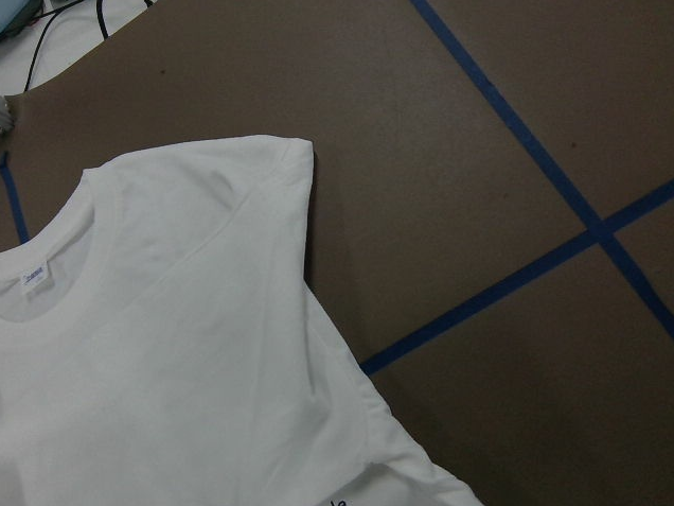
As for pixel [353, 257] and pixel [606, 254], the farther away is pixel [353, 257].
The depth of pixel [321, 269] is 36 cm.
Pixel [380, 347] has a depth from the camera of 33 cm.
